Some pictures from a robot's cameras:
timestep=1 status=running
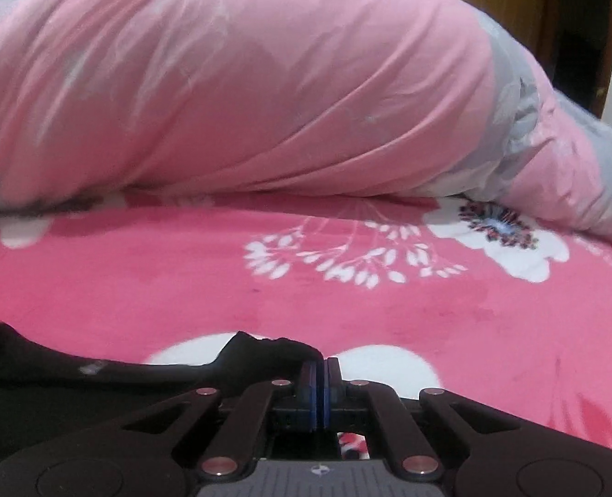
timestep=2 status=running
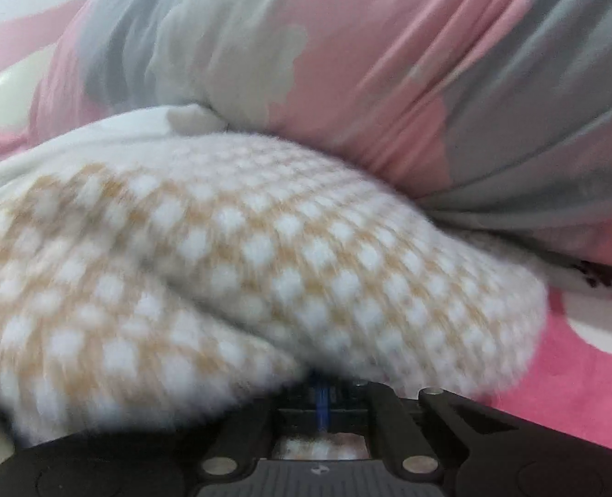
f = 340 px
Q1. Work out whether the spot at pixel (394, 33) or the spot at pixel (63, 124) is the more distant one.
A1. the spot at pixel (63, 124)

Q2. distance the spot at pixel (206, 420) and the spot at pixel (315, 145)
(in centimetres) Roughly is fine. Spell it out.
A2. fourteen centimetres

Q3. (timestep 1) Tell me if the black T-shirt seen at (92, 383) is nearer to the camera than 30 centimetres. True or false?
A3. true

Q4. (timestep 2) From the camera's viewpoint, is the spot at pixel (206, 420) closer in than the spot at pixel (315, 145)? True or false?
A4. true

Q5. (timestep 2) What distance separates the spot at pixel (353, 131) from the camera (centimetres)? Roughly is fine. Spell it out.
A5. sixteen centimetres

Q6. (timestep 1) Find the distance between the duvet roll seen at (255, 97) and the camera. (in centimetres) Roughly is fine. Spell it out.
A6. twenty-seven centimetres

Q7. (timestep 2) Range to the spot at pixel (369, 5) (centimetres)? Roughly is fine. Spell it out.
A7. eleven centimetres

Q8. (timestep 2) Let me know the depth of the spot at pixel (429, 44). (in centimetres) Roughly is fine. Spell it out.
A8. eleven centimetres

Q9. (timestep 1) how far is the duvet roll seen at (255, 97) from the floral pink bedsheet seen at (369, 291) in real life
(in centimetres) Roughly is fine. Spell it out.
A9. nineteen centimetres

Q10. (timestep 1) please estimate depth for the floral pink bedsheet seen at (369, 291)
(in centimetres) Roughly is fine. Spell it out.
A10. twenty-eight centimetres

